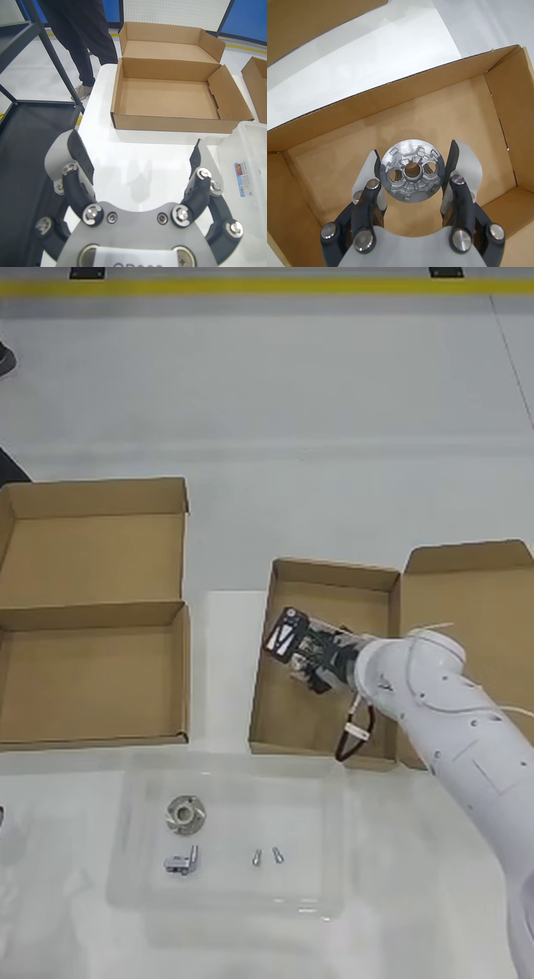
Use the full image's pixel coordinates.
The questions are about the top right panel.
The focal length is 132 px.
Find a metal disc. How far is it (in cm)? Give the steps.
Pixel: (412, 175)
Opposite edges: (412, 139), (412, 202)
Size in pixels = 202 - 139 = 63 px
True size ≈ 5.3 cm
Depth = focal length × true size / size in pixels = 132 × 5.3 / 63 = 11.1 cm
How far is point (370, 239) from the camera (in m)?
0.055
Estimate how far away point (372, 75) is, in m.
0.172
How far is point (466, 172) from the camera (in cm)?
9.2
